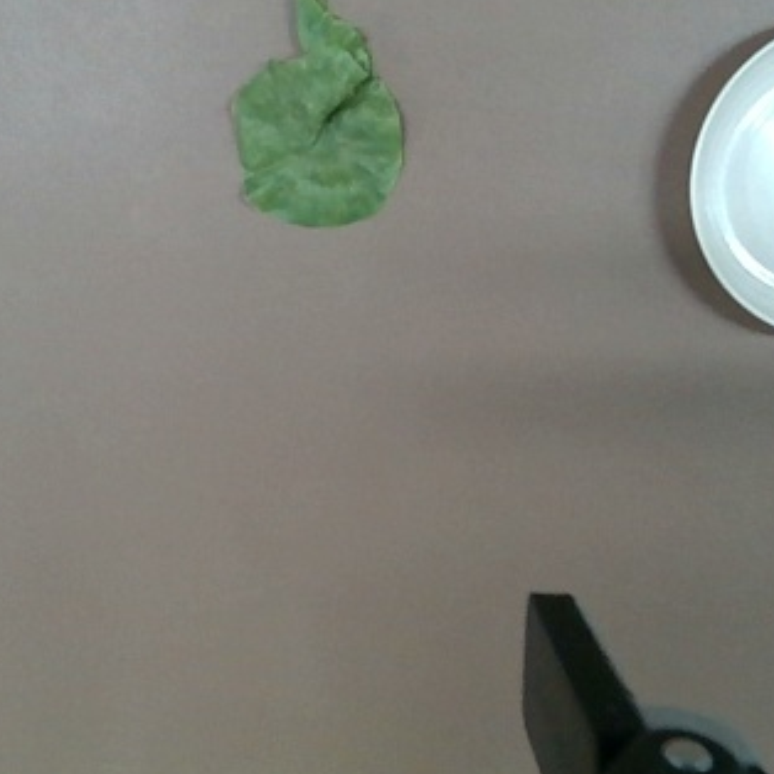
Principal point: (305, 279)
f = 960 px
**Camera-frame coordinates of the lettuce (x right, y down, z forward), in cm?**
0.7, -8.5, 59.0

